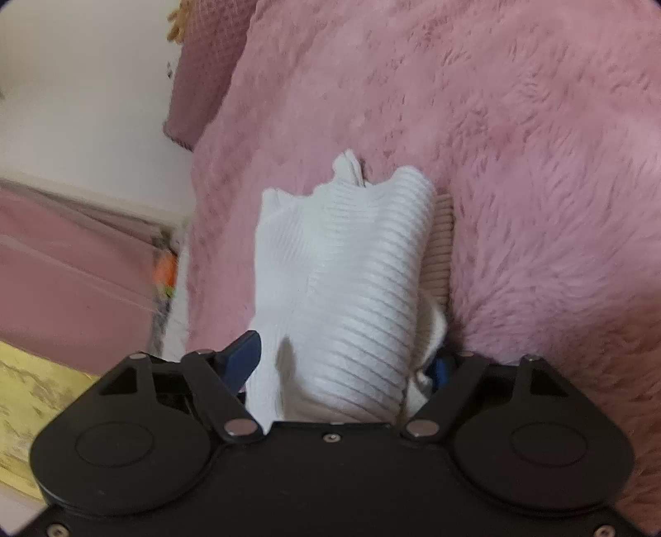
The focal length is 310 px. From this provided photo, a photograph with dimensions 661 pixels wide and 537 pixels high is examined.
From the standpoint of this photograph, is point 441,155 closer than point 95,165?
Yes

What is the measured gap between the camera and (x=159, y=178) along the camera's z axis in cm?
151.9

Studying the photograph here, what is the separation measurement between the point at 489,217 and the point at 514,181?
1.9 centimetres

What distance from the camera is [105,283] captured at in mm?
1224

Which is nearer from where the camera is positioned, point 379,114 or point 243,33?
point 379,114

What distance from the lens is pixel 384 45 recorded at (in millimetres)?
248

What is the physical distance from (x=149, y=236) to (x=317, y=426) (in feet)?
5.71

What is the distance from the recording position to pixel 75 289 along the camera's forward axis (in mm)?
1137

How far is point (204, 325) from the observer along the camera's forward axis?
2.941 feet

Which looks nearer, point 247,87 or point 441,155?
point 441,155

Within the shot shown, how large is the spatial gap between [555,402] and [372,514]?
5.2 centimetres

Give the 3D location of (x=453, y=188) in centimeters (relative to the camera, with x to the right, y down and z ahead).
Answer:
(5.7, -3.8, 13.5)

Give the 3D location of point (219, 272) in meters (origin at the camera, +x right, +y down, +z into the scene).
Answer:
(-0.331, 0.014, 0.841)

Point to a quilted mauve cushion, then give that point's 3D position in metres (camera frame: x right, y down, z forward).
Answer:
(203,74), at (-0.630, -0.929, 1.162)

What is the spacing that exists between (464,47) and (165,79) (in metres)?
1.88

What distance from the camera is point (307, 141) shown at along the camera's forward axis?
388 millimetres

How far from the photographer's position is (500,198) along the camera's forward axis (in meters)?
0.11

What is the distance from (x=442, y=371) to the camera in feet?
0.29
